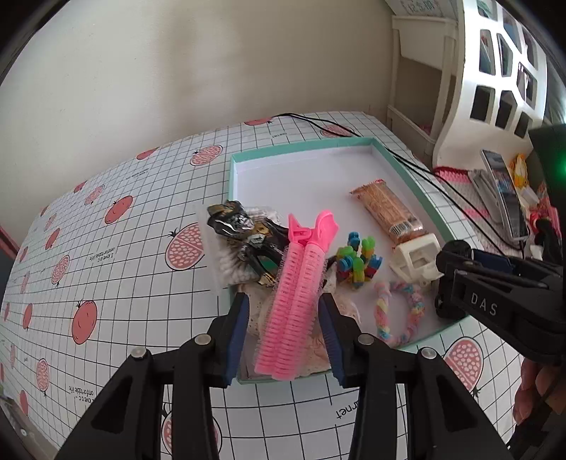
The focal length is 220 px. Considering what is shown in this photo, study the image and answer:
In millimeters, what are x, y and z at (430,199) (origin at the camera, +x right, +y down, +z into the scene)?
(214, -65, 257)

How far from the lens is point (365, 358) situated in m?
0.066

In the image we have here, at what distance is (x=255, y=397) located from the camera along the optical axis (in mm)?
148

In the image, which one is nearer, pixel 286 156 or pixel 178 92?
pixel 286 156

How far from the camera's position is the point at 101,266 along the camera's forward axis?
0.803 feet

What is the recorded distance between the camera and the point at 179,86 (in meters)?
0.381

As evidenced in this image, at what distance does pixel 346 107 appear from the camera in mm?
483

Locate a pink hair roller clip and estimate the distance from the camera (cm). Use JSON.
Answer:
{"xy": [295, 304], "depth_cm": 11.5}

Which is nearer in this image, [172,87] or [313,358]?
[313,358]

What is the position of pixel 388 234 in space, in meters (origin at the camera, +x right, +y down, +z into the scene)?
(0.114, -0.011, 0.215)

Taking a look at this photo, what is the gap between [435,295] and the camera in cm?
17.7

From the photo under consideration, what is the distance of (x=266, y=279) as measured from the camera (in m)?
0.152

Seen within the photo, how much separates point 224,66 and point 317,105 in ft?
0.845

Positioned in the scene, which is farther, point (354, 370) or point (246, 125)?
point (246, 125)

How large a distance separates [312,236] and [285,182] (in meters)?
0.170

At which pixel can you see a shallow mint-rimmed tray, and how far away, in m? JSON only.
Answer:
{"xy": [304, 147], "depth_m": 0.308}

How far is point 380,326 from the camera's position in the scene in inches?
6.58

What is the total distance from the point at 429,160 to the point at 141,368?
527mm

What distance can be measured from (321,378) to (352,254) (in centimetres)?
10.6
